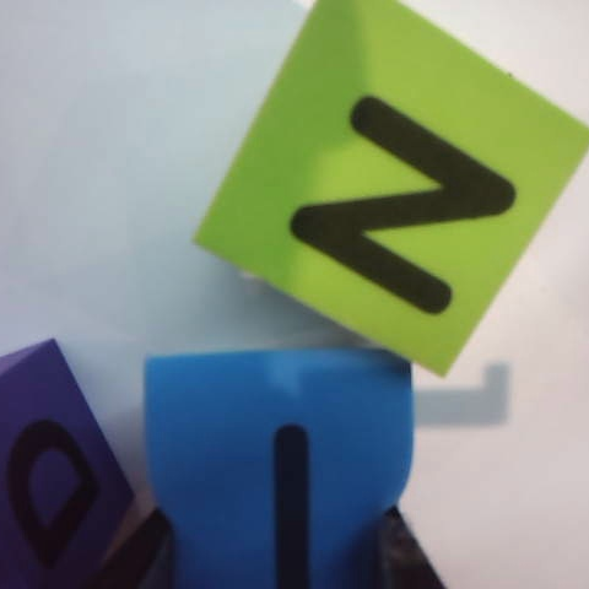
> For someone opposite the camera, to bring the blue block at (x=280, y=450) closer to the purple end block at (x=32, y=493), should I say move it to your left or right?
right
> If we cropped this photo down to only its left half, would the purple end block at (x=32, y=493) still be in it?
yes
